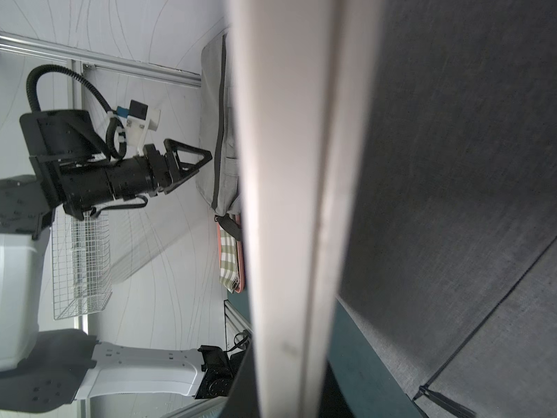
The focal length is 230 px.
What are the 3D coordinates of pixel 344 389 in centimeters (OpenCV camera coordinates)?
(8.8, 22.6, 31.7)

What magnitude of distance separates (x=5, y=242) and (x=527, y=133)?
506mm

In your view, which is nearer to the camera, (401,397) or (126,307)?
(401,397)

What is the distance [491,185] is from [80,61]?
36.25 inches

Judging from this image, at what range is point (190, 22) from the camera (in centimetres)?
58.5

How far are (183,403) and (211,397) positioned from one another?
0.96 meters

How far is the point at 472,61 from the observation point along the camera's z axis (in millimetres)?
136

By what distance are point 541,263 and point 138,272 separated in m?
0.86

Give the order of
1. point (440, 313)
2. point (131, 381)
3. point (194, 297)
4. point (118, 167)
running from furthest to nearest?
point (194, 297) → point (131, 381) → point (118, 167) → point (440, 313)

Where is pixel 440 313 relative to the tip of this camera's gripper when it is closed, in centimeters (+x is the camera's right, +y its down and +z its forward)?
(12.0, 2.3, 7.9)

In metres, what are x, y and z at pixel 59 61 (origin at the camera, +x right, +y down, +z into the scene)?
(-0.592, -0.371, 0.623)

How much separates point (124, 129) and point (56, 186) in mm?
112

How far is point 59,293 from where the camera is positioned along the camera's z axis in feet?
2.06

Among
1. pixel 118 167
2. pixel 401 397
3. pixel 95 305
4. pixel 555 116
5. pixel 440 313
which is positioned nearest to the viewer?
pixel 555 116

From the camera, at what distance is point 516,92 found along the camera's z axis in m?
0.12

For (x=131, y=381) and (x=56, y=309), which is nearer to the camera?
(x=131, y=381)

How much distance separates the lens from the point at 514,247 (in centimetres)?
13.3

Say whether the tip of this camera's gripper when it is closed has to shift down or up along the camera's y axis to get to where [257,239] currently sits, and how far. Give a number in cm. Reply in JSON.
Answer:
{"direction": "up", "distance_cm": 4.4}

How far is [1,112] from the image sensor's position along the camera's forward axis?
0.58 meters

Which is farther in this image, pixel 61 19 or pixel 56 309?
pixel 56 309

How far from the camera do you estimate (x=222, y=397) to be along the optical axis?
6.3 cm

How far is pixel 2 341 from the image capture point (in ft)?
0.99

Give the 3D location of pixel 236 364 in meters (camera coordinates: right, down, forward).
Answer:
(-0.013, 0.045, 0.073)

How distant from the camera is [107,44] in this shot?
2.059 feet

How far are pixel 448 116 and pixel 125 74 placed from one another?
2.871ft

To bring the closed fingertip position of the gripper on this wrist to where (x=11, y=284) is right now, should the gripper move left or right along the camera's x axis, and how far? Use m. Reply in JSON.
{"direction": "left", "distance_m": 0.343}

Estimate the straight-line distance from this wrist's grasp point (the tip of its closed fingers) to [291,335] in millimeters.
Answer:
52
